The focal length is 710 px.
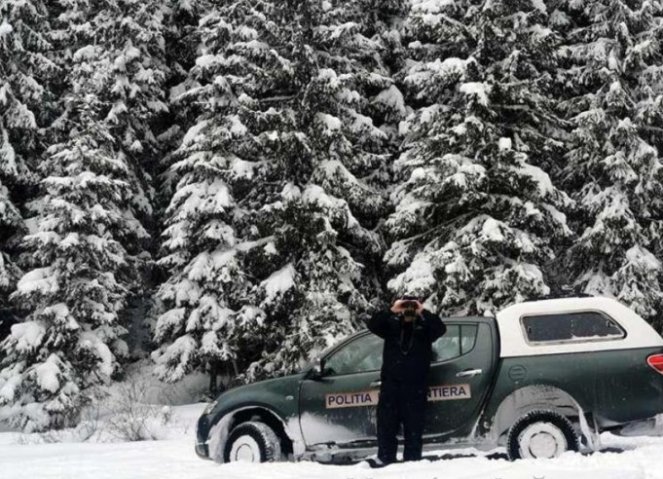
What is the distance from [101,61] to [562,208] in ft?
44.9

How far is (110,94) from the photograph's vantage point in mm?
21165

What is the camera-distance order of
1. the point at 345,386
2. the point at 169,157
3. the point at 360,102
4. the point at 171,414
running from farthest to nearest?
the point at 169,157
the point at 360,102
the point at 171,414
the point at 345,386

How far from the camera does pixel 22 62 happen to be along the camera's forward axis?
20635mm

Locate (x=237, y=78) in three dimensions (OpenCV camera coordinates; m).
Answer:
(-2.49, -4.25, 18.63)

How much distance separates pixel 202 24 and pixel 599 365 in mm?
15849

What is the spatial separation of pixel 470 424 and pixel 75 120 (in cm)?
1676

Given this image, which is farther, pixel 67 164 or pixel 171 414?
pixel 67 164

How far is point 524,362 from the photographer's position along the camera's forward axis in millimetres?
7859

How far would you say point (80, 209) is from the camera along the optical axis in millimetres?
16954

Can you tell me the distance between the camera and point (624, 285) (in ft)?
58.5

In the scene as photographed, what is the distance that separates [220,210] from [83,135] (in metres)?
3.86

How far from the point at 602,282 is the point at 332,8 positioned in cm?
983

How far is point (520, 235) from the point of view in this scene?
15.1 meters

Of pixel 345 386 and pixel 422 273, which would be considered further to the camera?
pixel 422 273

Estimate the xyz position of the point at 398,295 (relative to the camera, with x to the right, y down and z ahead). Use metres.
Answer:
(1.55, 1.29, 16.56)

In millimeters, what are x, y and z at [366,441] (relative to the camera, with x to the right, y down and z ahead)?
(396, 2294, 8143)

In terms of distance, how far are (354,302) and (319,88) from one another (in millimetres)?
5195

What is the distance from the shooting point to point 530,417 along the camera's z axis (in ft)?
25.0

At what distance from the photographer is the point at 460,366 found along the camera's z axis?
797 centimetres

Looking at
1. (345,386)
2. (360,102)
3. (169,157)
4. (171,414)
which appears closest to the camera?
(345,386)

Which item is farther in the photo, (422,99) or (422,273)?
(422,99)

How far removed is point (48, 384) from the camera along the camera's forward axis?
15.9m
